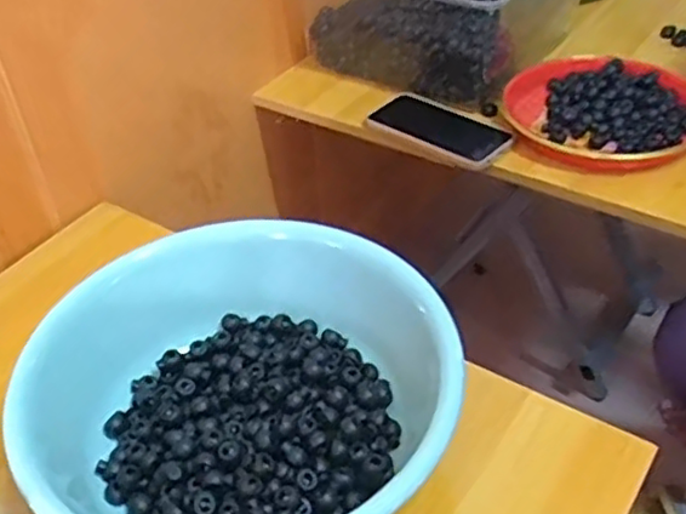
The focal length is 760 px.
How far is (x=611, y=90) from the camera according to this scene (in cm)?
87.0

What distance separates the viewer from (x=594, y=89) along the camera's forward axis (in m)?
0.877

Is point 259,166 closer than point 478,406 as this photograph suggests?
No

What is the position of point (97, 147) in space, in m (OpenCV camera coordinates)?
(-0.266, -0.119, 0.802)

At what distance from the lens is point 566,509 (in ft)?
1.944

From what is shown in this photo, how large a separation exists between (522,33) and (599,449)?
28.86 inches

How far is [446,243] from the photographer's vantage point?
3.878ft

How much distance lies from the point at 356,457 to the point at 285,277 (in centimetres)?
16.6

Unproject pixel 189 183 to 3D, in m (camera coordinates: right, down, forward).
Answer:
(-0.193, -0.092, 0.938)

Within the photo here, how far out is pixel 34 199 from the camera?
2.489 feet

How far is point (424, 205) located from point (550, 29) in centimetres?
30.7

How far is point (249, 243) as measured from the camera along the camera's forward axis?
0.604 meters

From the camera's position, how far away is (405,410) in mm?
570

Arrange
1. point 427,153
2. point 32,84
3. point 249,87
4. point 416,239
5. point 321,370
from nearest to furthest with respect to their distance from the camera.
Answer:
point 321,370
point 32,84
point 427,153
point 249,87
point 416,239

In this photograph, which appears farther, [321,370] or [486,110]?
[486,110]

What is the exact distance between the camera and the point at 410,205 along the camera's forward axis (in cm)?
115.0

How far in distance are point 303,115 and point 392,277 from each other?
0.434 meters

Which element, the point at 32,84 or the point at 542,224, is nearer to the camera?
the point at 32,84

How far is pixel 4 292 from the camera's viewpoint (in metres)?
0.722

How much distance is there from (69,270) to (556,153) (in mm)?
523

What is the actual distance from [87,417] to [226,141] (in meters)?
0.492

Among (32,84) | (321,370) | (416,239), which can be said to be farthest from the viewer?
(416,239)

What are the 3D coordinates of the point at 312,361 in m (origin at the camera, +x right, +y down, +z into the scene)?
(-0.025, 0.082, 0.590)
